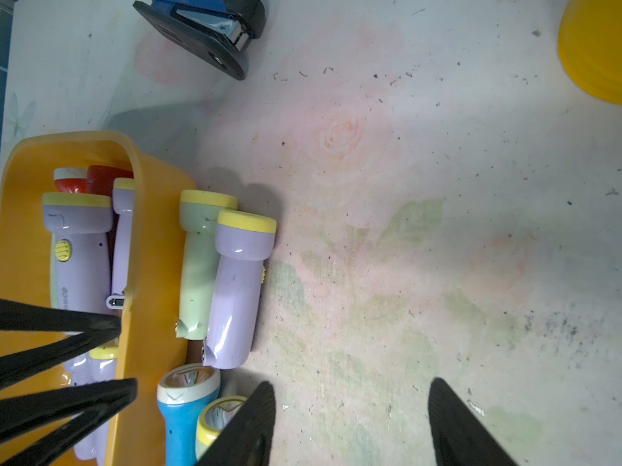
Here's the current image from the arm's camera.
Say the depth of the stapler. 24.7 cm
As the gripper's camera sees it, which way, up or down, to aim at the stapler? Up
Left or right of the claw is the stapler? Left
